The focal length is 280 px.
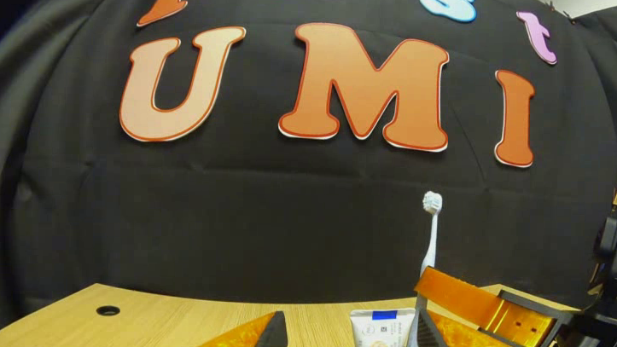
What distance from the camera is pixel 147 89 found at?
51.7 cm

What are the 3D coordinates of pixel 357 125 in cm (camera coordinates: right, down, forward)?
(9.9, -11.4, 55.0)

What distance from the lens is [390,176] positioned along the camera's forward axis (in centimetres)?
56.3

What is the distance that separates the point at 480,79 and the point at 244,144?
627 mm

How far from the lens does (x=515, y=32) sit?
61.7 cm

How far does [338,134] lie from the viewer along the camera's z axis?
553 millimetres

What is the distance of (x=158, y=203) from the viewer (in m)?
0.512

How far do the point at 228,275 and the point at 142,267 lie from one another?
0.211 m

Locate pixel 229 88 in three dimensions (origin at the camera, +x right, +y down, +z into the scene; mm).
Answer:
(-169, -206, 538)

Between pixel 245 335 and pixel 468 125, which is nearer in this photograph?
pixel 245 335

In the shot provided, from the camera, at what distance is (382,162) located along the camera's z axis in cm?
56.2

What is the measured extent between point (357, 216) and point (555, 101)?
2.780ft

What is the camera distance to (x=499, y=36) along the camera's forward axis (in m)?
0.606

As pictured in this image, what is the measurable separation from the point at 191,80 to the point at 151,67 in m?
0.131

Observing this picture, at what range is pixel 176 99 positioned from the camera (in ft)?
1.717

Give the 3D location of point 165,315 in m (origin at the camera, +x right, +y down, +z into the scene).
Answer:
(-0.301, 0.299, 0.418)

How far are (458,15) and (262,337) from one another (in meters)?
0.910

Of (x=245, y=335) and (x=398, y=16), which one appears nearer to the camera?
(x=245, y=335)

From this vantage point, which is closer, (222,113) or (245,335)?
(245,335)

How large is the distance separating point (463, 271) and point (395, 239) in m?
0.220

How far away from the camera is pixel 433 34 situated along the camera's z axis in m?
0.594
